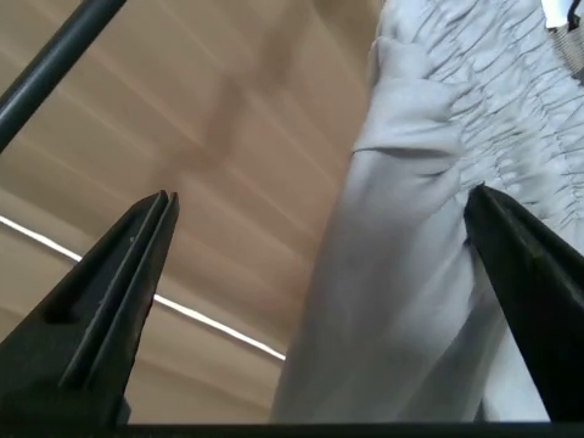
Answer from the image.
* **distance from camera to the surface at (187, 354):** 68.7 centimetres.
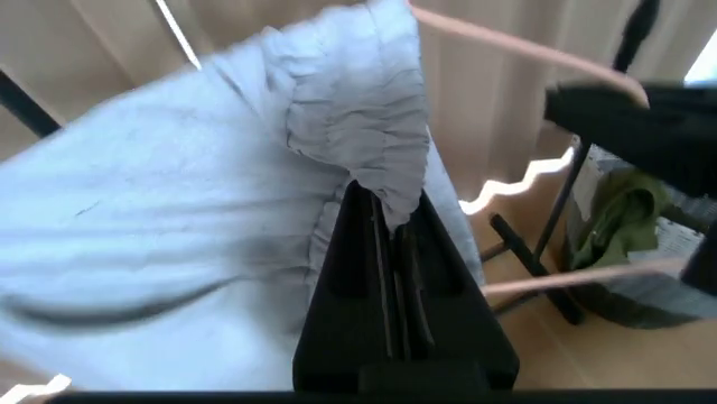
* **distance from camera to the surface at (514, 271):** 106.7 centimetres.
